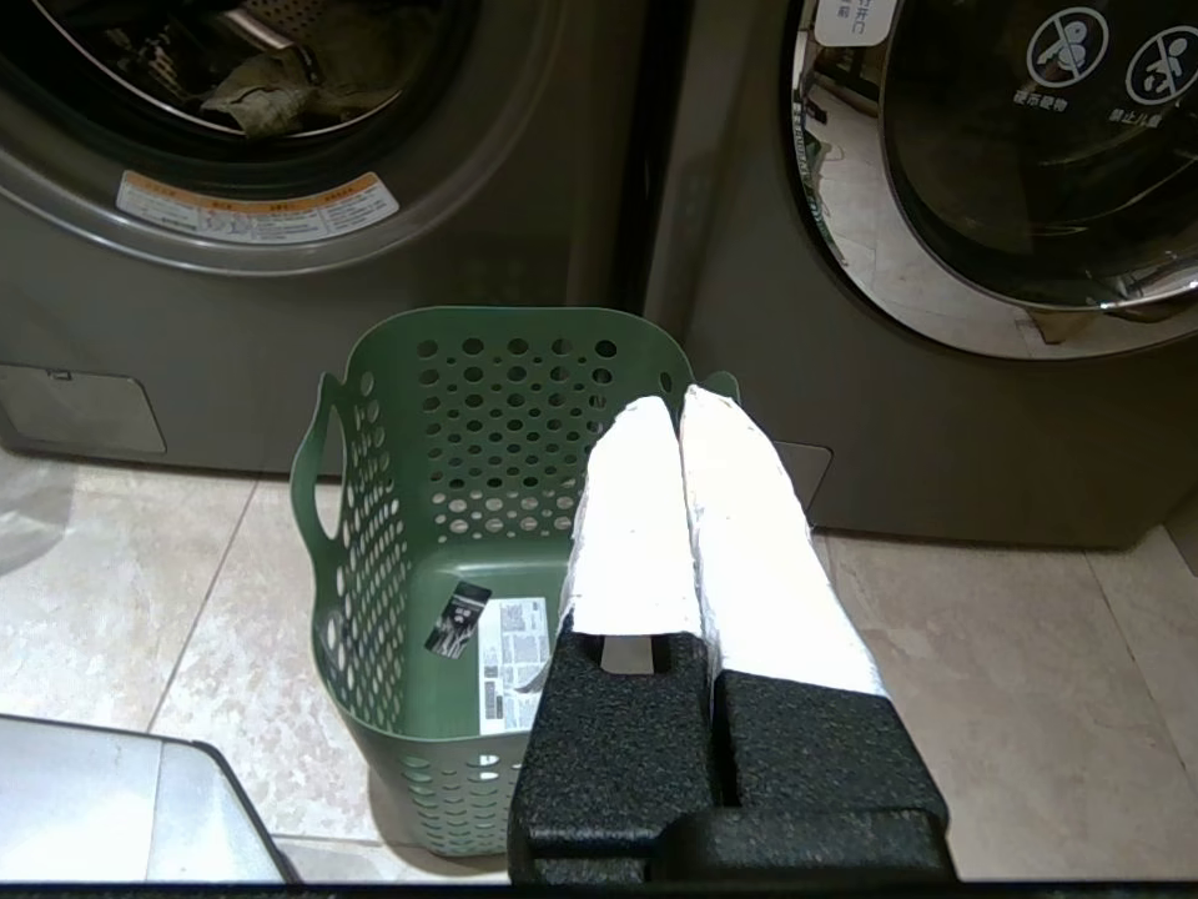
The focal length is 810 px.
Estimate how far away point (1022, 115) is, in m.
0.594
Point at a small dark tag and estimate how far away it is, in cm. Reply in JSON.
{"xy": [459, 619], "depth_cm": 83.2}
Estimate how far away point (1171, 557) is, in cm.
100.5
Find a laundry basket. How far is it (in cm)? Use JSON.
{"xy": [476, 401], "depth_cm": 75.4}
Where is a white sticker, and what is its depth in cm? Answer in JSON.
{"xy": [321, 216], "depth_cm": 68.4}
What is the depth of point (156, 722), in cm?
73.1
